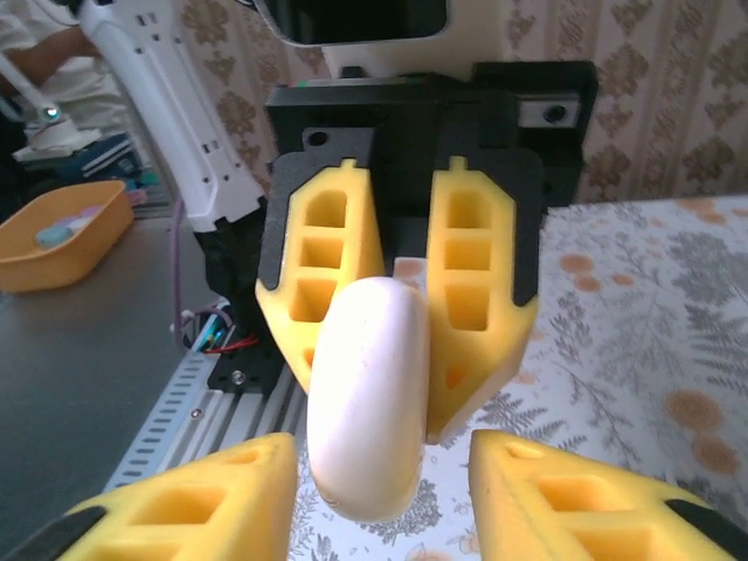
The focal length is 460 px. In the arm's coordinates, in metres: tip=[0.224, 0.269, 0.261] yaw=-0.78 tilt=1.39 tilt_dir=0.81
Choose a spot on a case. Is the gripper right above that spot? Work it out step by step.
Case: pixel (368, 397)
Going straight down, the gripper lands at: (383, 454)
Error right in the picture ≈ -0.001 m
Error up in the picture ≈ -0.004 m
Picture right, in the arm's axes = (cos(yaw), sin(yaw)) = (cos(-0.78), sin(-0.78)) = (0.711, -0.703)
Picture up, in the arm's axes = (-sin(yaw), cos(yaw)) = (0.703, 0.711)
Move = error right × picture right + error up × picture up = -0.001 × (0.711, -0.703) + (-0.004) × (0.703, 0.711) = (-0.004, -0.002) m
Goal = tip + move = (0.224, 0.269) + (-0.004, -0.002) = (0.220, 0.267) m
Length of the move = √((-0.004)² + (-0.002)²) = 0.004 m
Lined up (within 0.02 m)? 0.004 < 0.02, so yes
